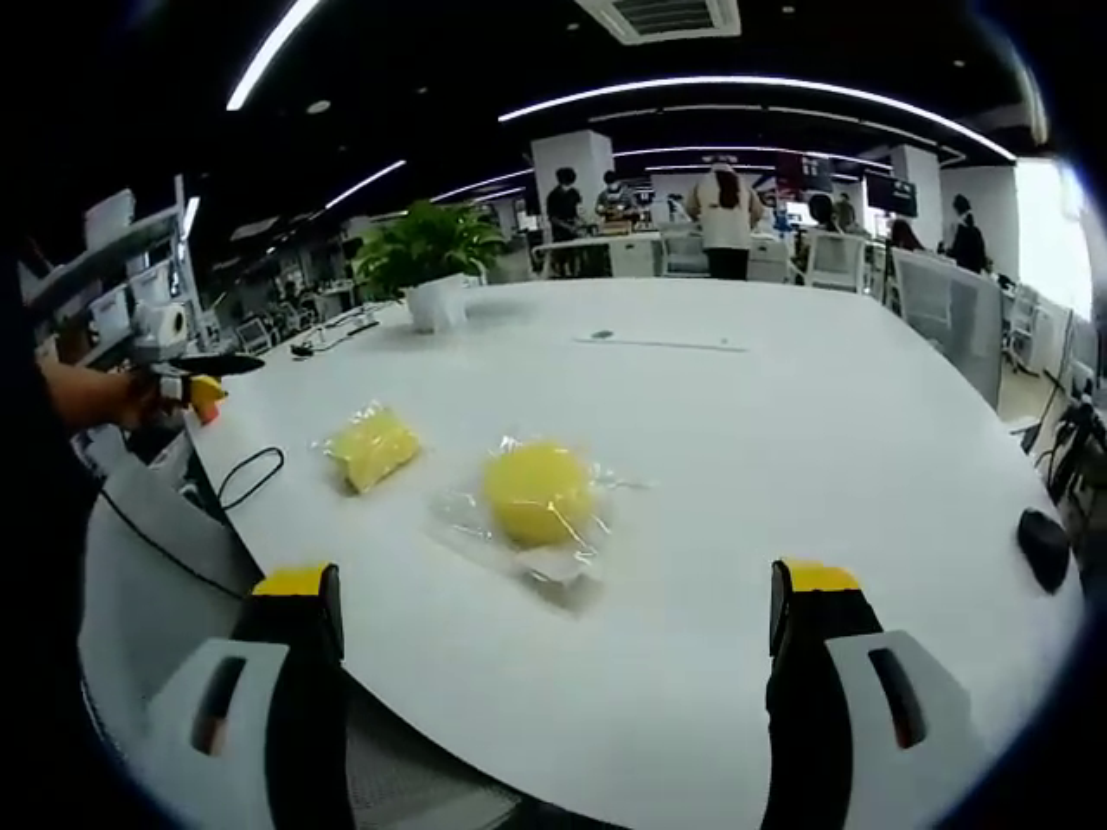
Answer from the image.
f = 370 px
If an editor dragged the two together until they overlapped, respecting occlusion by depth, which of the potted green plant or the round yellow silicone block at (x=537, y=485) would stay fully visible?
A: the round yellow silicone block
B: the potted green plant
A
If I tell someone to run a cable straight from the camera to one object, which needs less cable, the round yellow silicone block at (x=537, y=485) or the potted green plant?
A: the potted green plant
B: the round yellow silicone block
B
